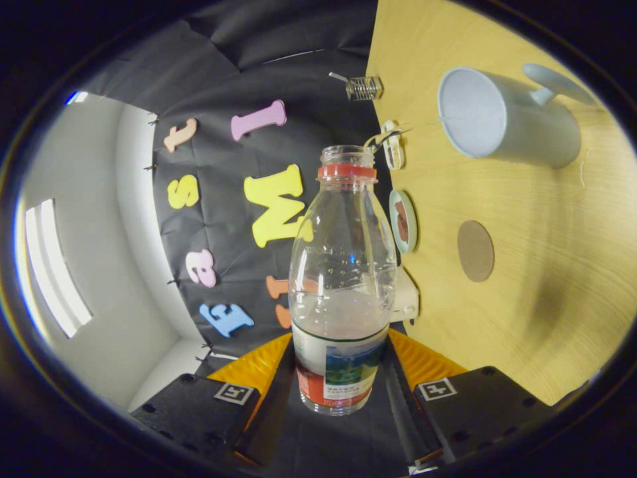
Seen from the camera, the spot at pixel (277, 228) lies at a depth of nine hundred forty-eight millimetres.
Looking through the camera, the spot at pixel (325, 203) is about one hundred one millimetres away.
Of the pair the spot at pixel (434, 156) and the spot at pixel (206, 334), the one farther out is the spot at pixel (206, 334).
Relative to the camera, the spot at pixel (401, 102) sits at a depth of four hundred twenty-seven millimetres.
